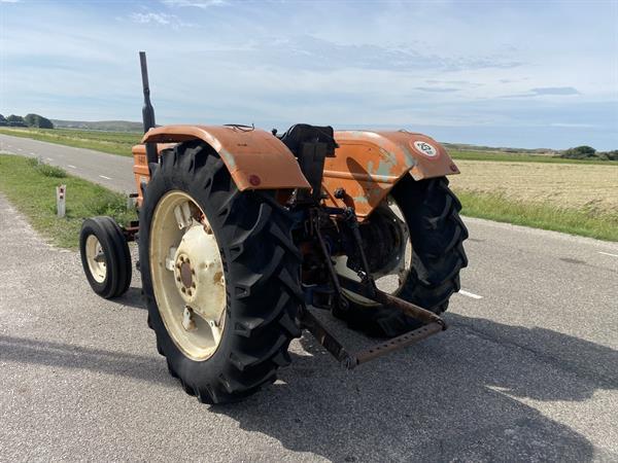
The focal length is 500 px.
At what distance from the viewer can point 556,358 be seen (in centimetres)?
374

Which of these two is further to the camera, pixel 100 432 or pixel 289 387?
pixel 289 387

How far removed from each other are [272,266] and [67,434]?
145cm

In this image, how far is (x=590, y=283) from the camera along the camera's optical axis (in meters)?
5.85

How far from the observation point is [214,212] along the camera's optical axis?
2.52 metres

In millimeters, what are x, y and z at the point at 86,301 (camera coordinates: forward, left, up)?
(4637, 2081, -658)

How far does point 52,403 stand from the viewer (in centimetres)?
293

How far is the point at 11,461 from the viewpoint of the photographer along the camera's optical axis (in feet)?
7.97

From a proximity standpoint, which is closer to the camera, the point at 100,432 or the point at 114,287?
the point at 100,432

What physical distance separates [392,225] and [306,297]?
3.31 feet

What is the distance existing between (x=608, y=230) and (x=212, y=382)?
383 inches

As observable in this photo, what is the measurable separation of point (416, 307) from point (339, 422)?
908 millimetres

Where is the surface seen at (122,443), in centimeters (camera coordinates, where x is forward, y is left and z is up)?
(257, 97, -110)

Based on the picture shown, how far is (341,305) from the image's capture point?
10.7ft

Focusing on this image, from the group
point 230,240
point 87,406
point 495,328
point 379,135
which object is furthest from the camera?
point 495,328

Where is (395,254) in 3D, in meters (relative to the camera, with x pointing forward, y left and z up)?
(3.77, -0.65, -0.18)

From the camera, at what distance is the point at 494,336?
4117mm

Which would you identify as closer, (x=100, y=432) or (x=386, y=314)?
(x=100, y=432)

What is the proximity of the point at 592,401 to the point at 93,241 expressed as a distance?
14.4 feet

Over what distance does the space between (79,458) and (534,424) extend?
246 centimetres

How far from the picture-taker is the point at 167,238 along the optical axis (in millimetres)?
3264

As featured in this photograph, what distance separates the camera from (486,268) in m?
6.41

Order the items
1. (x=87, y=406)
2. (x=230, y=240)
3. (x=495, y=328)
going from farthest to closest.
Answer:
(x=495, y=328)
(x=87, y=406)
(x=230, y=240)
